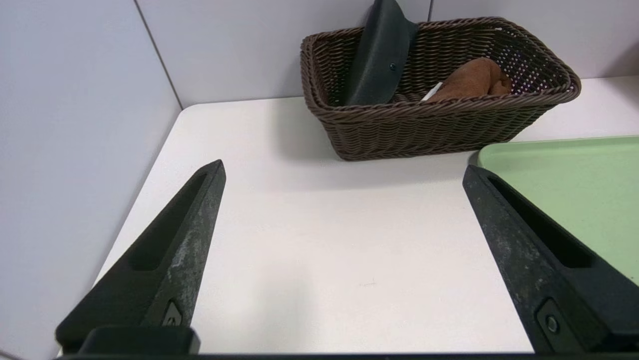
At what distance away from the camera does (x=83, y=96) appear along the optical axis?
32.7 centimetres

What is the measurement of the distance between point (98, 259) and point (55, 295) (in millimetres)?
58

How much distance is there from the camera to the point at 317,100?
1.122ft

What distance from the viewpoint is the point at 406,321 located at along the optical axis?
0.28 m

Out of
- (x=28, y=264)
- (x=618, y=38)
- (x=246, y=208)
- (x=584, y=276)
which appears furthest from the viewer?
(x=618, y=38)

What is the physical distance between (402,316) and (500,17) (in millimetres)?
430

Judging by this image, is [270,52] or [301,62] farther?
[270,52]

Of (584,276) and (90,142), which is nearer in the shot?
(584,276)

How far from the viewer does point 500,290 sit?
28.9cm

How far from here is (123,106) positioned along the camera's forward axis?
15.40 inches

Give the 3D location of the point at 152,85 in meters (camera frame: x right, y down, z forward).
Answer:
(-0.240, -0.139, 0.461)

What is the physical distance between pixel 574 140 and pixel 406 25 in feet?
0.85

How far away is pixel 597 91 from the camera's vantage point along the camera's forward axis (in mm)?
493

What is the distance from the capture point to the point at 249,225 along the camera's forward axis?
36.2cm

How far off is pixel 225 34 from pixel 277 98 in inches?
4.94

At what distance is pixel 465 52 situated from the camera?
1.547ft

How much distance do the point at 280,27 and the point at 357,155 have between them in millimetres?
220

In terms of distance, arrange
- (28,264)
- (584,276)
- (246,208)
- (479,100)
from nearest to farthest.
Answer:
(584,276) < (28,264) < (479,100) < (246,208)

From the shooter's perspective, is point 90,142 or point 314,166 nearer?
point 90,142

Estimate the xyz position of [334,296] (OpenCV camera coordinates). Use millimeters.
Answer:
(14, 106, 297)

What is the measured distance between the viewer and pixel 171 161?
450 millimetres

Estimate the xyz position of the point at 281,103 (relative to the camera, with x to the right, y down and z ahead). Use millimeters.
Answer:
(-62, -128, 529)

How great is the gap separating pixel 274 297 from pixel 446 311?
15.4cm
